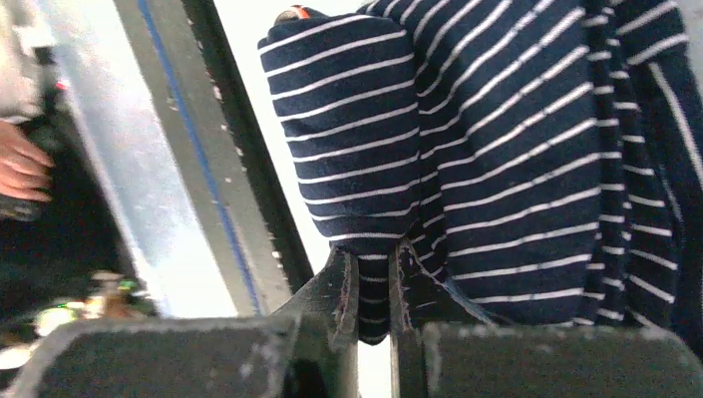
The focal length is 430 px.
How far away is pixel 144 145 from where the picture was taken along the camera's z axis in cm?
41.8

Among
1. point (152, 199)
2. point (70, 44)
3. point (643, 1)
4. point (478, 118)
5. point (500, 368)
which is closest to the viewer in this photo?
point (500, 368)

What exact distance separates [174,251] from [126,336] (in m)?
0.470

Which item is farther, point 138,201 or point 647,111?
point 138,201

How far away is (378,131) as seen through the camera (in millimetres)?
119

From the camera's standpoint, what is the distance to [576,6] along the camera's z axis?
77 millimetres

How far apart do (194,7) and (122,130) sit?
10.73 inches

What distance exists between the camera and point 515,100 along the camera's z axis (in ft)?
0.310

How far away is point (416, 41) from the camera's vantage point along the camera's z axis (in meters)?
0.120

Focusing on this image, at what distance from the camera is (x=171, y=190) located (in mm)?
397

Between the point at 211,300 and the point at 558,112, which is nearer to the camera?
the point at 558,112

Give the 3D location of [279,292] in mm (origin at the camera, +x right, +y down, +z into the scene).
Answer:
(-46, 61, 285)

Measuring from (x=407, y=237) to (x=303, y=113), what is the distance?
0.155 feet

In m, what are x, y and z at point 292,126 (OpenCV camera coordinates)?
(-0.017, -0.022, 0.128)

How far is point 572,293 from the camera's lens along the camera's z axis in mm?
88

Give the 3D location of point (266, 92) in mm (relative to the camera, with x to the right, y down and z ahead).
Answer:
(-42, -53, 217)

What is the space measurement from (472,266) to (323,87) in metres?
0.063

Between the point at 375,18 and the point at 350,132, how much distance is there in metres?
0.032

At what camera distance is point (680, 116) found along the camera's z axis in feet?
0.254

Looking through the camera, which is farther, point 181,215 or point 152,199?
point 152,199

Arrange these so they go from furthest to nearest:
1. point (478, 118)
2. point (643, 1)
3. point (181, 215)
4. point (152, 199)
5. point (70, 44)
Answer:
point (70, 44)
point (152, 199)
point (181, 215)
point (478, 118)
point (643, 1)

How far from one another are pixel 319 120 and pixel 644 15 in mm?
80

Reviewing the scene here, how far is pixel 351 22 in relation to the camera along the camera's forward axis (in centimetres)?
11.6
